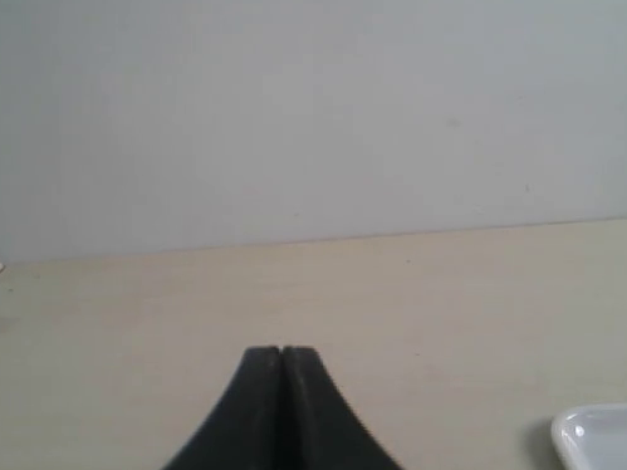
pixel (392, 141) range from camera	64.6 centimeters
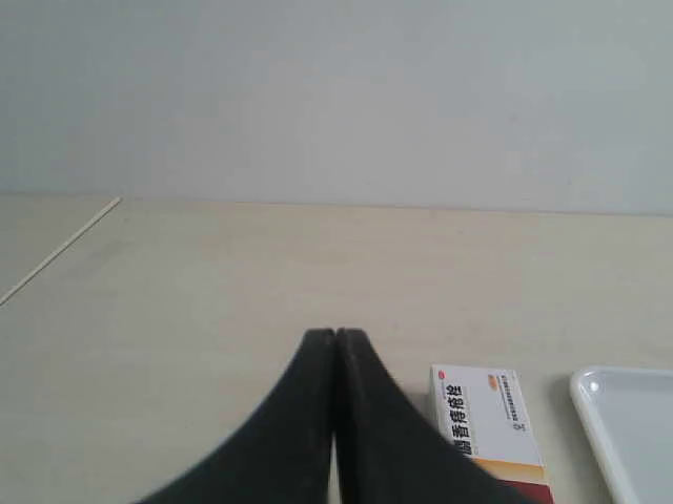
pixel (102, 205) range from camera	70.4 centimeters
